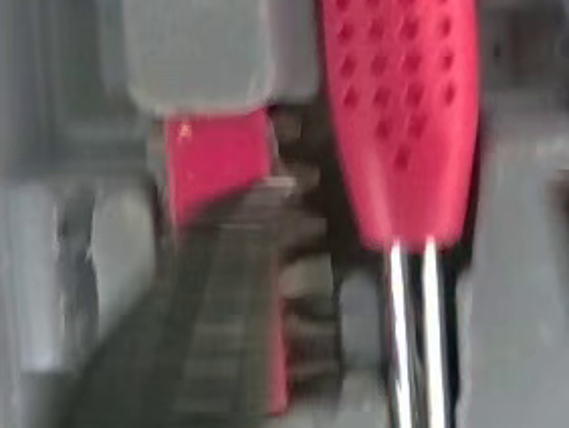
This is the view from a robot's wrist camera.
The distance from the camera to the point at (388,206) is 11.4 centimeters.
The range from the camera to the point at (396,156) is 11.2 centimeters.
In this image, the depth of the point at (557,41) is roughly 11.4 centimeters.
